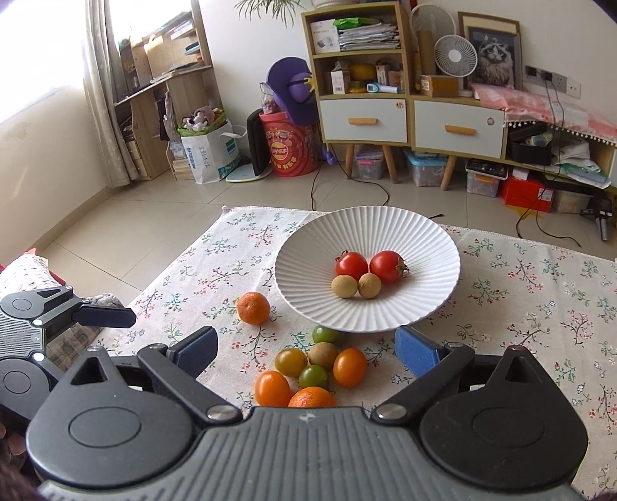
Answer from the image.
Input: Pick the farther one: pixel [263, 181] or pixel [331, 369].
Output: pixel [263, 181]
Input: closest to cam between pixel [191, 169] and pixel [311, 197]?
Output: pixel [311, 197]
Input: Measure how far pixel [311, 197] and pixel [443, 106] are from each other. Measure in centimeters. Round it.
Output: 66cm
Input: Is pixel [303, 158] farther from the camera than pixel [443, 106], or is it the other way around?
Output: pixel [303, 158]
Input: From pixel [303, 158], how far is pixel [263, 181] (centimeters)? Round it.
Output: 24cm
